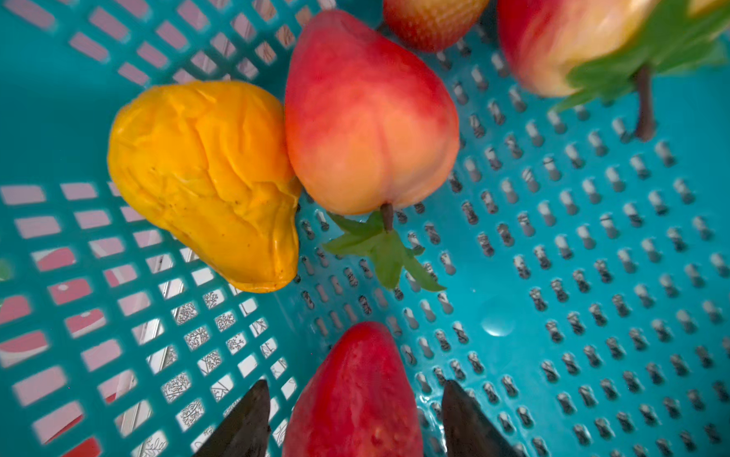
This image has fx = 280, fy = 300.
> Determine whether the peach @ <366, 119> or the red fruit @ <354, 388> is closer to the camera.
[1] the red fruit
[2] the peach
2
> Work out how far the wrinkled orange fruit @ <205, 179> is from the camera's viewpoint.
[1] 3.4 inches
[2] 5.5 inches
1
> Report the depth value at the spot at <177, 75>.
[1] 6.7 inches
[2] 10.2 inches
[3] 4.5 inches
3
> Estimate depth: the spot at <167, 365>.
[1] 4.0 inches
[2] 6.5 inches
1
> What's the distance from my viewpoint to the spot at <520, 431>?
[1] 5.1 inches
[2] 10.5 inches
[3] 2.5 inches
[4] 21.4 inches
1
